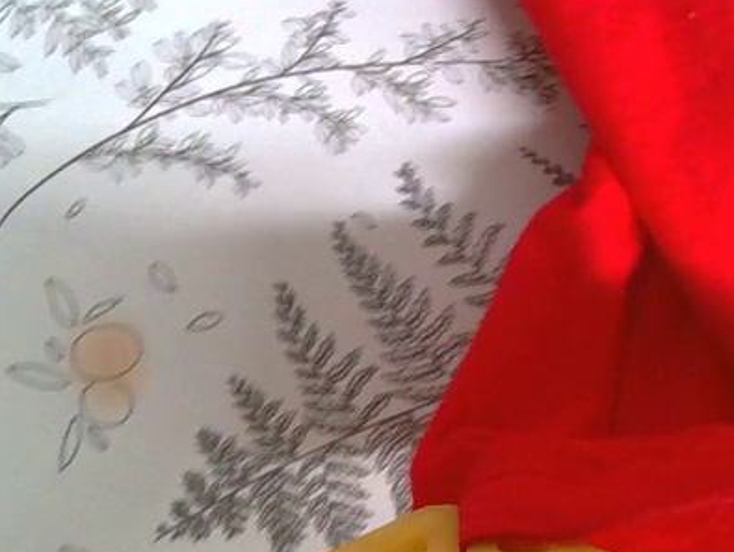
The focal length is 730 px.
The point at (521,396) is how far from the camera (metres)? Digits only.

0.137

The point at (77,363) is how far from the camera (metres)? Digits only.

0.148

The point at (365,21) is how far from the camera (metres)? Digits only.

0.165

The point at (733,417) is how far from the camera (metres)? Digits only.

0.145

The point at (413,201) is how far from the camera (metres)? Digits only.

0.160

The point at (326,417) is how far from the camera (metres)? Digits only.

0.151

